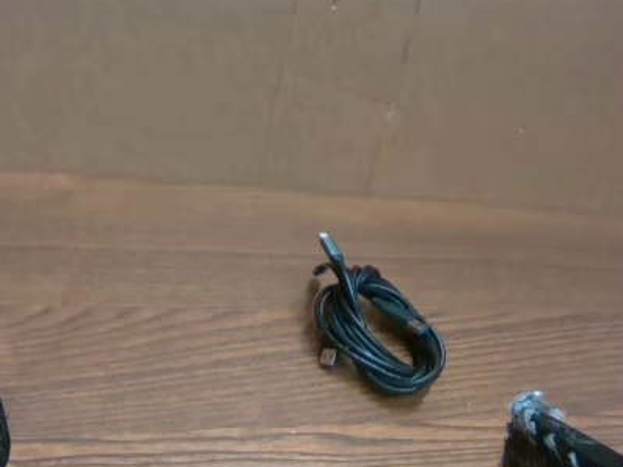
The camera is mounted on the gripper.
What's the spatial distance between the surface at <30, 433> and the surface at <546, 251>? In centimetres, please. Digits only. 58
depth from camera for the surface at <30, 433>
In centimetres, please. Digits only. 27
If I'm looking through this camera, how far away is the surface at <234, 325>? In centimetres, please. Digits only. 39
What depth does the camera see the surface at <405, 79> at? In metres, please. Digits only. 0.63
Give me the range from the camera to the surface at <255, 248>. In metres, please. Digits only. 0.50
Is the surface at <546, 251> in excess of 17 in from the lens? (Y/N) Y
